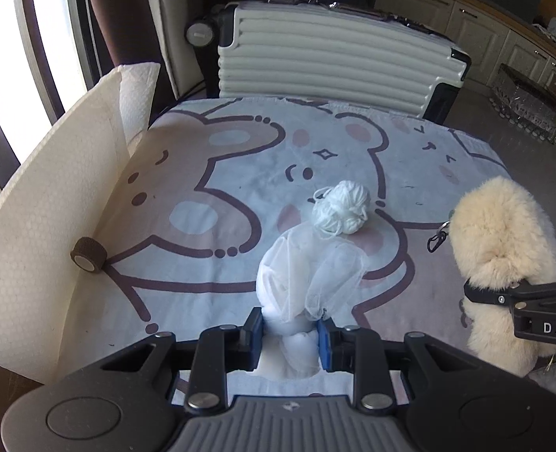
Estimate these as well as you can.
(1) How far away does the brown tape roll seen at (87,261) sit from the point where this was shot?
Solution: Roughly 29.7 cm from the viewpoint.
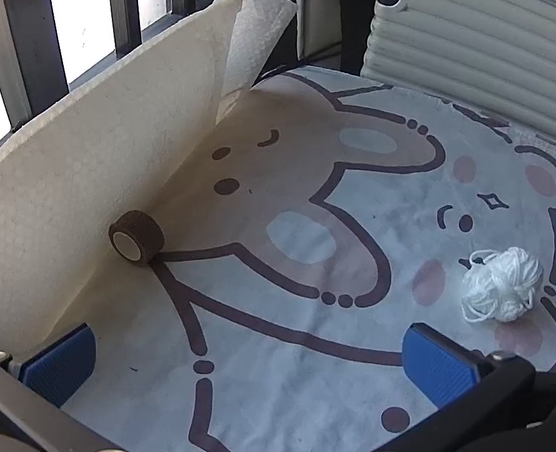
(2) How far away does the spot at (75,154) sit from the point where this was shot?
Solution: Roughly 29.9 cm from the viewpoint.
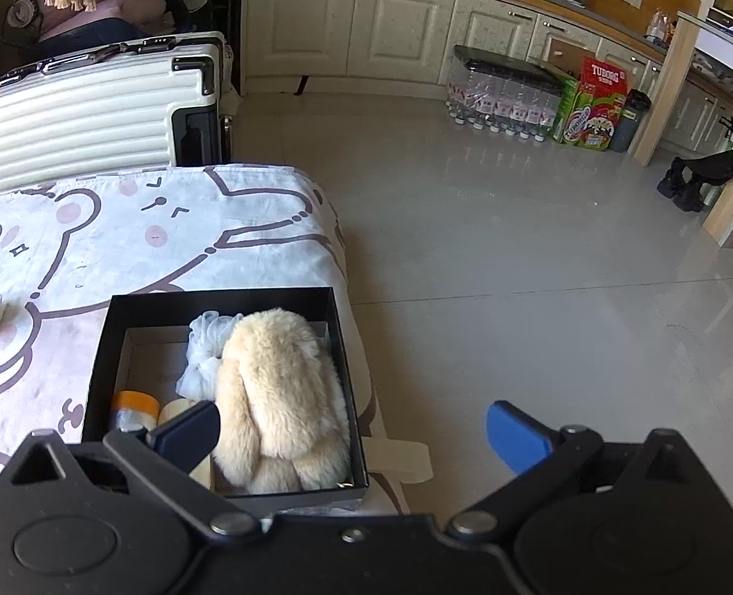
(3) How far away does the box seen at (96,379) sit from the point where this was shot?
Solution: Roughly 26.5 cm from the viewpoint.
